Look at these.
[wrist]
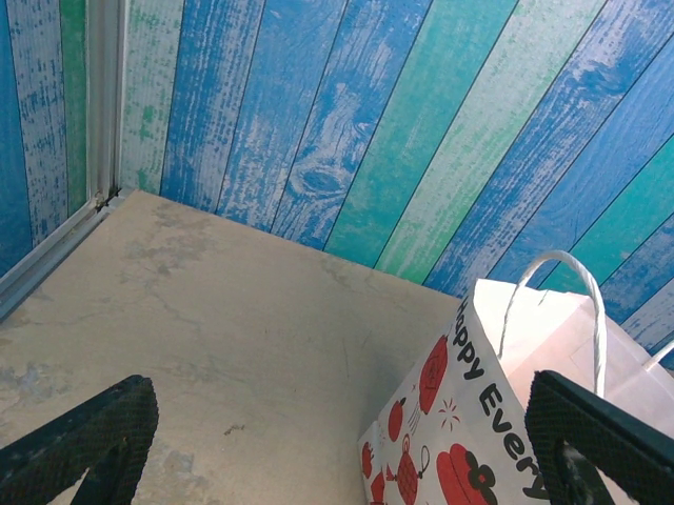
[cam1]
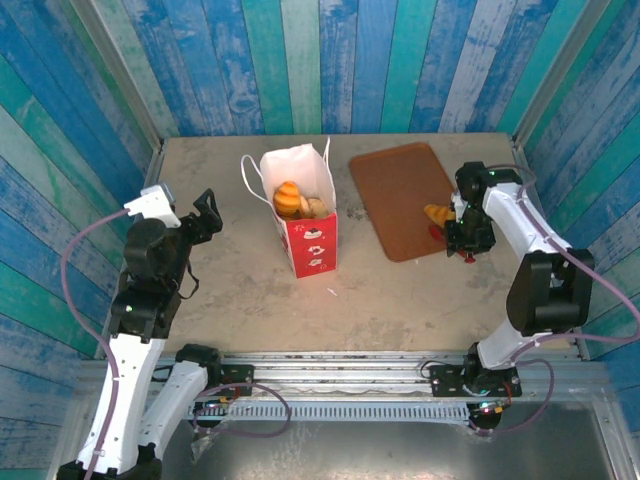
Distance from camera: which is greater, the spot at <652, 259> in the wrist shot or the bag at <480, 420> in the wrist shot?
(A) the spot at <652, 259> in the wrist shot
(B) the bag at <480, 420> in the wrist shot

(A) the spot at <652, 259> in the wrist shot

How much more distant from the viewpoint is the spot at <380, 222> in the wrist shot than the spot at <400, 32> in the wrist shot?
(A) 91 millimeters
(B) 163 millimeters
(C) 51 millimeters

(B) 163 millimeters

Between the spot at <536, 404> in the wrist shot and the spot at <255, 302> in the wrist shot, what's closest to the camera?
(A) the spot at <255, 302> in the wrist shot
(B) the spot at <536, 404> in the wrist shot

(B) the spot at <536, 404> in the wrist shot

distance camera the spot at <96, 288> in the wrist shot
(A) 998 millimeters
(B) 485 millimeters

(B) 485 millimeters

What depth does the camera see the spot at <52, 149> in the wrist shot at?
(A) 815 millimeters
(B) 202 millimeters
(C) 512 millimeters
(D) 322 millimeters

(C) 512 millimeters

